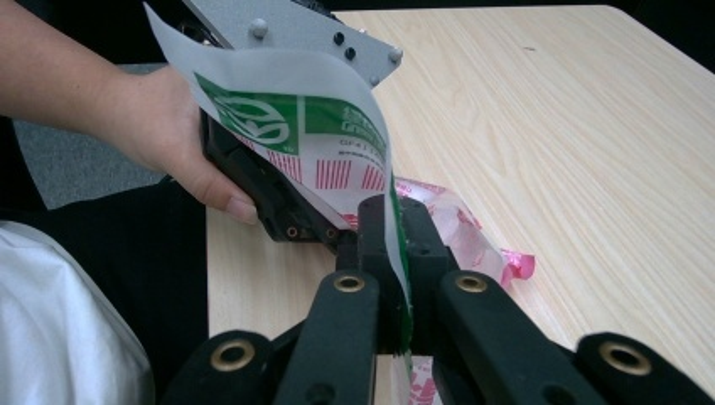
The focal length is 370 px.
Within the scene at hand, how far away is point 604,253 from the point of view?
10.47 inches

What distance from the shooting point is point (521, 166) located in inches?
12.38

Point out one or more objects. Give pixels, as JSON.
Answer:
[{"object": "bag", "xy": [338, 159]}]

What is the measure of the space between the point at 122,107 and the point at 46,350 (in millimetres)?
154

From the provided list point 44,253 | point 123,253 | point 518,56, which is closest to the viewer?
point 44,253

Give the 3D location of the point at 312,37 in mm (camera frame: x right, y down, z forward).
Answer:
(-16, -60, 133)

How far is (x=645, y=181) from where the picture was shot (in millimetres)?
318

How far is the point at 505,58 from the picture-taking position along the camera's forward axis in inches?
16.75

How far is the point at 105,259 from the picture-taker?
1.053ft

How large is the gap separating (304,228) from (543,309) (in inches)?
6.38

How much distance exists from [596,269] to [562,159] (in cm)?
11.0

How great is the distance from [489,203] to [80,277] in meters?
0.305

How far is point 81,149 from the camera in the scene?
1069 millimetres

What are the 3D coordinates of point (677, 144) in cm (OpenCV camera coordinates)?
(31.3, -5.6, 35.5)

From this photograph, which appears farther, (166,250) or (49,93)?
(166,250)

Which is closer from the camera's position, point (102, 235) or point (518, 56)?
point (102, 235)

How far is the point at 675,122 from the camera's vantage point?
37.8 centimetres

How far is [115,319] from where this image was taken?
27.9 cm
